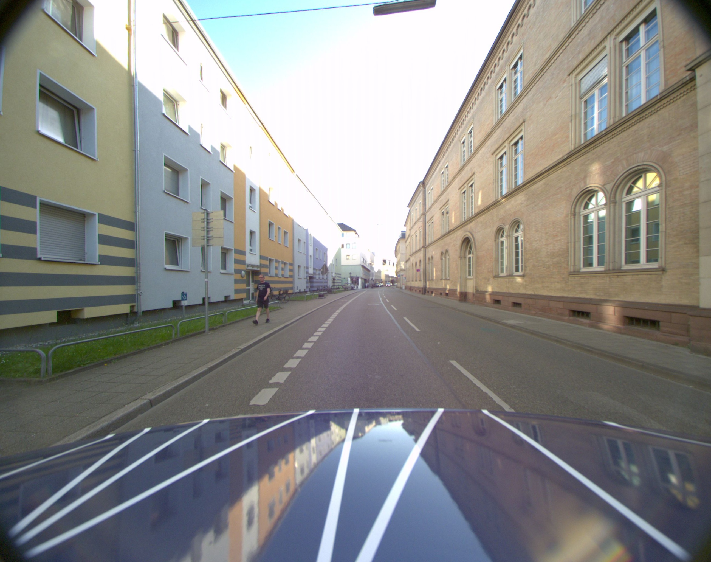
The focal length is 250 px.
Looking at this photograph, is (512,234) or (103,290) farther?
(512,234)

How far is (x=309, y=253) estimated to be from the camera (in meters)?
29.3

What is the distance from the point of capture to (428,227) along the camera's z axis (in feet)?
99.3

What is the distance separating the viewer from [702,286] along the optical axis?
4972mm

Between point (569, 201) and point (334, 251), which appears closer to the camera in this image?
point (569, 201)

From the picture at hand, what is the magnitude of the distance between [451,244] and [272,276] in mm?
15138

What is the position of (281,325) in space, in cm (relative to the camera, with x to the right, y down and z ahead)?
(-287, 159, 945)

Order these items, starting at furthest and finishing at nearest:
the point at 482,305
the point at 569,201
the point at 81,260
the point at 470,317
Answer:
1. the point at 482,305
2. the point at 470,317
3. the point at 569,201
4. the point at 81,260

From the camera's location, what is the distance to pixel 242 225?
567 inches

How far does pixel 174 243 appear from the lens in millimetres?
10042

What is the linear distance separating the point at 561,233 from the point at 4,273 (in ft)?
49.8

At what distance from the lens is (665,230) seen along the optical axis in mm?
5945

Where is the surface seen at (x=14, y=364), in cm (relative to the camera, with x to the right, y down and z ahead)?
(-598, 140, 435)

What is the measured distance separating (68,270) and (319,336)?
6.38 meters

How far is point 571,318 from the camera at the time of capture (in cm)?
869

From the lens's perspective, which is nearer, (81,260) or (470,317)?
(81,260)

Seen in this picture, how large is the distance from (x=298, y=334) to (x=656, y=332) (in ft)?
31.7

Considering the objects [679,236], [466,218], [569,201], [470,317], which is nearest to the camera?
[679,236]

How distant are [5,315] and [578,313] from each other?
1475 cm

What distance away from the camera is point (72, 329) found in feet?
20.7

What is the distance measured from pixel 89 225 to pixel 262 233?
1065cm

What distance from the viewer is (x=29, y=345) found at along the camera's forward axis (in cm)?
541

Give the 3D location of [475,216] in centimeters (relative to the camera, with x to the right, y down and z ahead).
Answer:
(775, -442, 1633)
